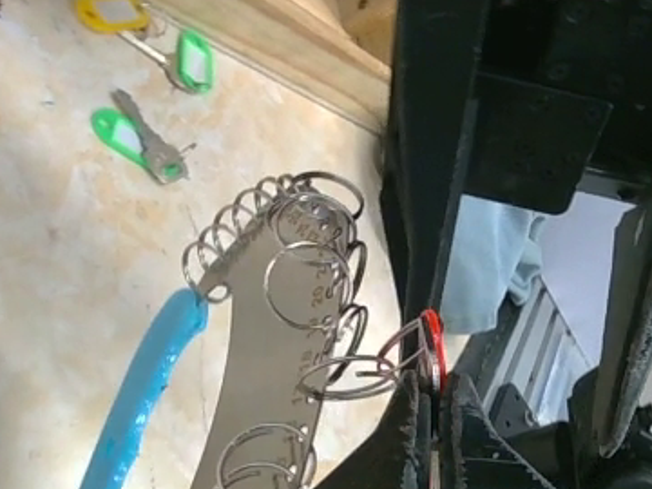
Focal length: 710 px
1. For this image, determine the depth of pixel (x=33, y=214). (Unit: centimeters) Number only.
32.1
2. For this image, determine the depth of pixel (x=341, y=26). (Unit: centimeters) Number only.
63.0
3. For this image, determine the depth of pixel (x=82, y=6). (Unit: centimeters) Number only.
39.6
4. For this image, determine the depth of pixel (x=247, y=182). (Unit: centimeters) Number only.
44.4
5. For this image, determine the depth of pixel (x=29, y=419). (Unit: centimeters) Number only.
27.9
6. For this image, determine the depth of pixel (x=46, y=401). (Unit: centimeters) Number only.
28.8
